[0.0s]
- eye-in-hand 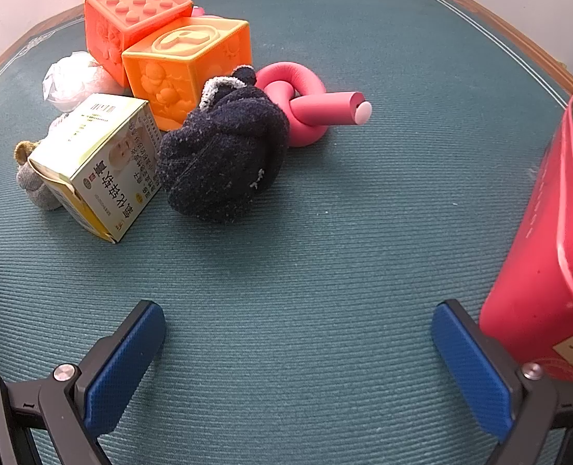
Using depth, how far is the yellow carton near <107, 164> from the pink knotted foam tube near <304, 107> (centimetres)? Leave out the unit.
9.1

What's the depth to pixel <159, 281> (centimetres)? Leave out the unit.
12.4

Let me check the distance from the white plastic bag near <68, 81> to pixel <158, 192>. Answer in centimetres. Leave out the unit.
11.3

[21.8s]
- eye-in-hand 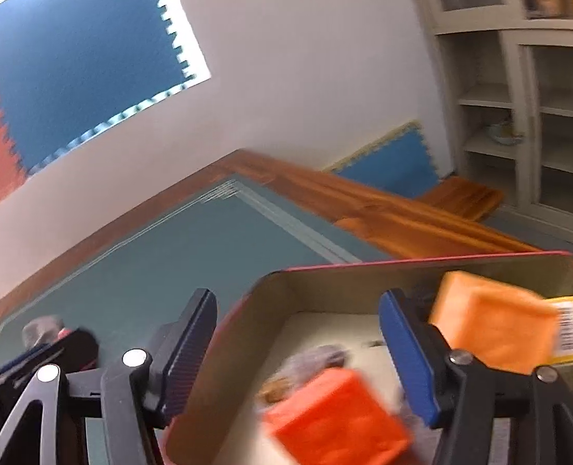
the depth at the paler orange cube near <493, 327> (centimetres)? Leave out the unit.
11.9

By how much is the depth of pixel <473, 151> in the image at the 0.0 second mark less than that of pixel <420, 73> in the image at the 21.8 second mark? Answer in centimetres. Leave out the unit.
95.5

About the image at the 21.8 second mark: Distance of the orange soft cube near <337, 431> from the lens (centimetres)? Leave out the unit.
12.7

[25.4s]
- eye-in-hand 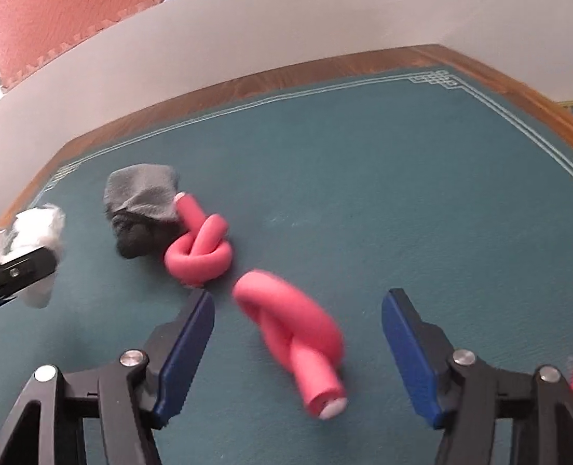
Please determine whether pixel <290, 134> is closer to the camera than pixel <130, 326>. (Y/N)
N.

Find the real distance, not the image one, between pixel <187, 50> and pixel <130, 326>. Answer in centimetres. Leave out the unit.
62.2

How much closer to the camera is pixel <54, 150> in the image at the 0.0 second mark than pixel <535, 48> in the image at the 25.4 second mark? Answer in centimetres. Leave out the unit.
45.5

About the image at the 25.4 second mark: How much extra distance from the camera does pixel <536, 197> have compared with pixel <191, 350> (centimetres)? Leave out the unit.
10.5

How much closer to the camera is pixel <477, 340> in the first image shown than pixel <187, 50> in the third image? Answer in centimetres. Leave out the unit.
51.8

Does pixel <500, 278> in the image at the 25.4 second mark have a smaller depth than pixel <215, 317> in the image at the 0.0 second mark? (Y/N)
N.

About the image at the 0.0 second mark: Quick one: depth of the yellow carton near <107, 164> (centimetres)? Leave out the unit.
11.2

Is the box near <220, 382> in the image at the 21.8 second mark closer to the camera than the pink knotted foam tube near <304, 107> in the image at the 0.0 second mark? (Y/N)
N.

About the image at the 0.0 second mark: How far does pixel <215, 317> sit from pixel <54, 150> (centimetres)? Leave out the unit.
9.8

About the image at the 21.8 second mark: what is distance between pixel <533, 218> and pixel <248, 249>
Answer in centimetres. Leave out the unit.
134.0

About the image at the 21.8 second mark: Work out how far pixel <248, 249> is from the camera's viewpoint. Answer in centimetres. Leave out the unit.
41.6

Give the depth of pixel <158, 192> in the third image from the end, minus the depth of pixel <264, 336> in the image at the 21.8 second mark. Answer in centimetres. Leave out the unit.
-11.1

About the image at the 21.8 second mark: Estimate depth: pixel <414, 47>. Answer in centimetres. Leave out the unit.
105.8

